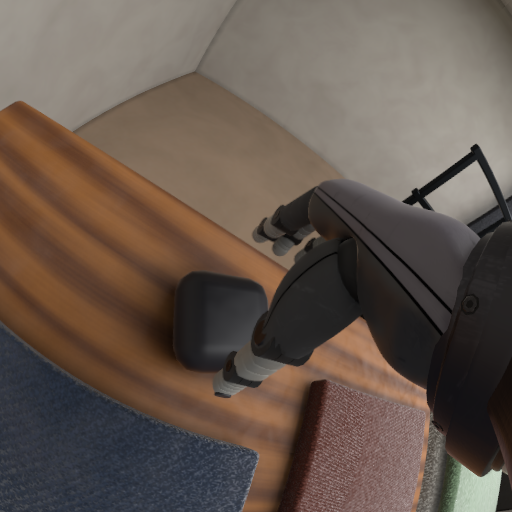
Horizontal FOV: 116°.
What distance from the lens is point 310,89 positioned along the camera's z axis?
197.6cm

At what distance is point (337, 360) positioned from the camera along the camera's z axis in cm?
29.7

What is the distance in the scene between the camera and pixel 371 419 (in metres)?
0.246

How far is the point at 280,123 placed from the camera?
2330mm

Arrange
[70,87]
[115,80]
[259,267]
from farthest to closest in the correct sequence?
[115,80]
[70,87]
[259,267]

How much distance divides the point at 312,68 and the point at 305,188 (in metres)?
1.164

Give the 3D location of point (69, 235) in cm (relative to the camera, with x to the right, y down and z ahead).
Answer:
(-17.4, -1.9, 19.0)

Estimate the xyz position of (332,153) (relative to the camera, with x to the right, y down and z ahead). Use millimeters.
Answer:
(803, -1076, 2423)

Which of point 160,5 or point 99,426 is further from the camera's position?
point 160,5

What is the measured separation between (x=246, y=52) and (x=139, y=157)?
157.3 centimetres

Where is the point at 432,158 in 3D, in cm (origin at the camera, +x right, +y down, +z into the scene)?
(184.3, -101.8, 205.4)

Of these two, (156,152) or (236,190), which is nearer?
(156,152)

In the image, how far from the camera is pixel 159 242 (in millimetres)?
242

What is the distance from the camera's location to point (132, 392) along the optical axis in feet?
0.546

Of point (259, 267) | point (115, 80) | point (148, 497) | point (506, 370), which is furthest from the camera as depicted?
point (115, 80)

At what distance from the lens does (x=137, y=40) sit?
96.3cm

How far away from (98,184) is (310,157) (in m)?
2.413

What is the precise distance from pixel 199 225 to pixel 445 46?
2.634 metres

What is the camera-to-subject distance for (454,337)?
0.035 metres

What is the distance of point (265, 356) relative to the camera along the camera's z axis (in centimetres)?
9.5

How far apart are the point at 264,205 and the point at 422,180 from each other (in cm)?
196.4

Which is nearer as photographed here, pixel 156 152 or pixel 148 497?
pixel 148 497

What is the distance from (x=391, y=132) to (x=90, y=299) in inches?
105.50
